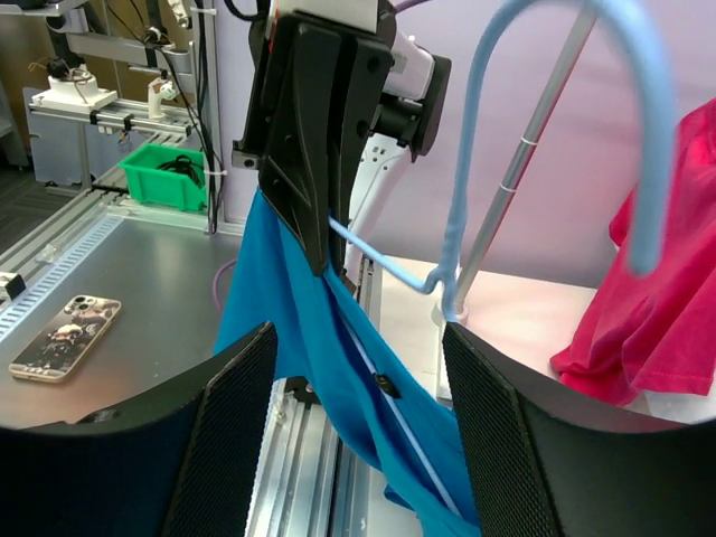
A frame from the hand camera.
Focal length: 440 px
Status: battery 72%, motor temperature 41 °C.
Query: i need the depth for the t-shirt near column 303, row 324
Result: Estimated at 10.4 in.
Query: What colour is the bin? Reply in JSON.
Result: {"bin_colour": "green"}
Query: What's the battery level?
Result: The battery is at 72%.
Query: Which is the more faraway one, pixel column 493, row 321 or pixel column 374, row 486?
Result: Pixel column 493, row 321, I'd say.
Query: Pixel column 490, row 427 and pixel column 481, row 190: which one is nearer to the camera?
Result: Should be pixel column 490, row 427.
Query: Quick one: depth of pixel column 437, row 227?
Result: It's about 34.0 in away.
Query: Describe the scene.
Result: A black robot gripper holds a piece of blue fabric near a light blue hanger, with another gripper's dark fingers in the foreground. A phone in a patterned case lies on a grey surface to the left, with a bin holding dark cables behind it. Some red fabric is on the right, in front of a pale wall.
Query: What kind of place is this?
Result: A robotics lab or workshop
